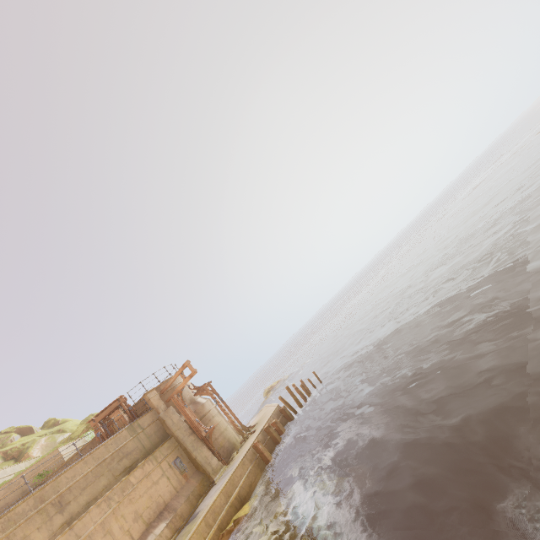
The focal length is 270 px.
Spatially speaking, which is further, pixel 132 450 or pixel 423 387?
pixel 132 450

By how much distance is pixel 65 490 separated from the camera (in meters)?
12.3

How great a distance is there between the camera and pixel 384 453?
401 inches

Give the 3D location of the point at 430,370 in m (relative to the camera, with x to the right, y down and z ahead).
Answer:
(7.45, 4.67, 12.51)

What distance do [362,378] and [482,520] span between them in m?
13.6

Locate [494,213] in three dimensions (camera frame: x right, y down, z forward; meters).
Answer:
(23.80, -6.05, 28.69)

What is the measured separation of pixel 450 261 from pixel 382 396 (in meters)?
18.2

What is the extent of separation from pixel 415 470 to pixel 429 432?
59.7 inches

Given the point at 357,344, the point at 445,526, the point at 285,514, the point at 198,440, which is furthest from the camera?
the point at 357,344

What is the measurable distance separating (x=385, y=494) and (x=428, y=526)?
5.86 feet

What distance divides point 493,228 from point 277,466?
26106 millimetres

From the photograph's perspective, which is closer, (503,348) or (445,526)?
(445,526)

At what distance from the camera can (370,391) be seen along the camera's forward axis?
16.1m

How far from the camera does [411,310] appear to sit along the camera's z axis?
23188 mm

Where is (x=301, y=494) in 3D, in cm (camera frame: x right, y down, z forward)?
(137, 975, 1171)

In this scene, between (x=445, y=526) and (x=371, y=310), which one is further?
(x=371, y=310)

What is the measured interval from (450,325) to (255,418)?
1830 cm

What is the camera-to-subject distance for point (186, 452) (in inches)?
660

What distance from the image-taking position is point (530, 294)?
11.2 m

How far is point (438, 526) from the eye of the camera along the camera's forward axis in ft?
20.8

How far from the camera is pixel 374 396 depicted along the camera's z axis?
49.6ft

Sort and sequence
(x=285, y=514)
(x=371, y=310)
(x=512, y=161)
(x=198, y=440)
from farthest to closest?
(x=512, y=161)
(x=371, y=310)
(x=198, y=440)
(x=285, y=514)

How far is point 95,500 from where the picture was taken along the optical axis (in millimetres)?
12812
